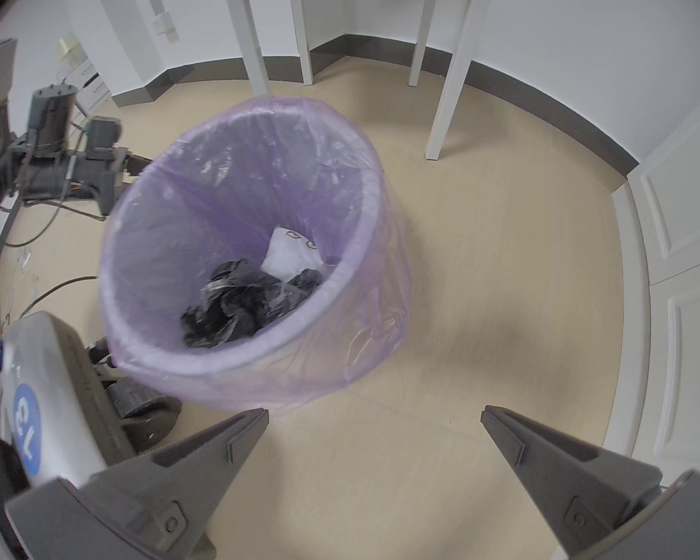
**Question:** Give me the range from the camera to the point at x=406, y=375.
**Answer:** approximately 31.7 cm

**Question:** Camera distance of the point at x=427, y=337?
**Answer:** approximately 33.5 cm

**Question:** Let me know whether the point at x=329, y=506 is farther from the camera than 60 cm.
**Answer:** nope

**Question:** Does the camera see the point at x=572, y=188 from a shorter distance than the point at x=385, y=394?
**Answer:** nope

